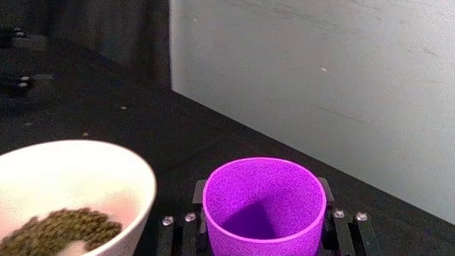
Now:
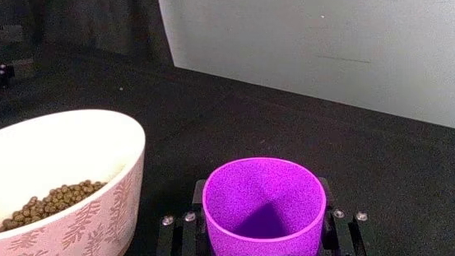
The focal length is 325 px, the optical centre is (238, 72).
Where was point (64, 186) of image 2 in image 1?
[64, 210]
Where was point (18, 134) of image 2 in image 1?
[35, 157]
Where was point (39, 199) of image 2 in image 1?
[39, 220]
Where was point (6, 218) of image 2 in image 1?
[5, 236]
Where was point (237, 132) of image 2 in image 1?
hidden
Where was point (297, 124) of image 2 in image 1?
hidden
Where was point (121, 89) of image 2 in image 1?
[124, 108]
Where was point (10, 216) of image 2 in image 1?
[9, 234]
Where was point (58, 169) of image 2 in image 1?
[62, 194]
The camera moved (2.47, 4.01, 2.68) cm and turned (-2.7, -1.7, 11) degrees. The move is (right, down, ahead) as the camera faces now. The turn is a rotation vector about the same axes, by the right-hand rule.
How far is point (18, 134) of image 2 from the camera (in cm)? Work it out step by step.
In image 1: (35, 157)
Lens distortion: small
With the camera's turn undone = (35, 157) rotated by (2.7, 1.7, -11) degrees = (68, 175)
Shift in x = 68 - 18 = 50 px
Pixels from centre = 68 - 238 = -170 px
Depth = (focal length * move right - pixels from centre * move ahead) / shift = (325 * 2.47 - (-170) * 2.68) / 50 = (802.75 - (-455.6)) / 50 = 1258.35 / 50 = 25.2 cm
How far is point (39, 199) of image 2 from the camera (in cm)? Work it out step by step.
In image 1: (39, 220)
Lens distortion: small
With the camera's turn undone = (39, 220) rotated by (2.7, 1.7, -11) degrees = (85, 232)
Shift in x = 85 - 39 = 46 px
Pixels from centre = 85 - 238 = -153 px
Depth = (focal length * move right - pixels from centre * move ahead) / shift = (325 * 2.47 - (-153) * 2.68) / 46 = (802.75 - (-410.04)) / 46 = 1212.79 / 46 = 26.4 cm
